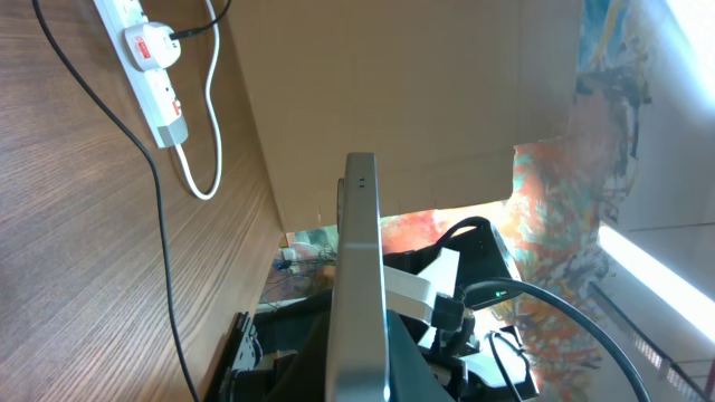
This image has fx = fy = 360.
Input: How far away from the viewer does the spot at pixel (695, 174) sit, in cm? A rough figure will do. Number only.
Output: 249
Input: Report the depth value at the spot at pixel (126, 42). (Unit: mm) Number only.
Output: 409
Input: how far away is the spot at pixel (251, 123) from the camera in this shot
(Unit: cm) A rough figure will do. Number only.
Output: 87
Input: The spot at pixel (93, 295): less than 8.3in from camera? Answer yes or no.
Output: No
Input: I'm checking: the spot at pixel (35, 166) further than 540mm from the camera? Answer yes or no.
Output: No
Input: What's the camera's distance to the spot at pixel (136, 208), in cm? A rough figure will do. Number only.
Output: 42
